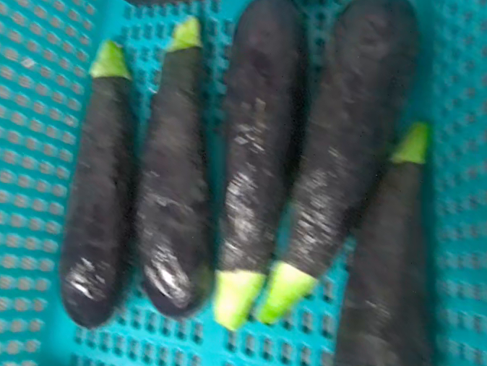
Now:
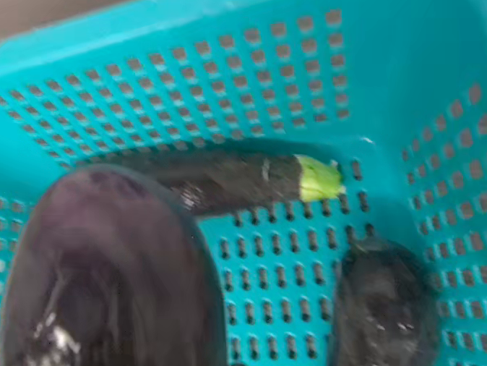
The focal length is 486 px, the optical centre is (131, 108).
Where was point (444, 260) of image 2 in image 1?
[452, 21]
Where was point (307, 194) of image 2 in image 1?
out of view
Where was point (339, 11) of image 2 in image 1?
out of view
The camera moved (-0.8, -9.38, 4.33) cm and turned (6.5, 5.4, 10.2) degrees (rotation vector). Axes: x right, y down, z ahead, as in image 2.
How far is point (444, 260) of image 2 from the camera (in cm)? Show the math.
Same point in image 1: (452, 21)
Lens distortion: small, but non-square pixels can throw off triangulation
Depth ≈ 19.9 cm
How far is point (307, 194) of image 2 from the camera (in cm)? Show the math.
Same point in image 1: out of view, so can't triangulate
Depth ≈ 23.8 cm
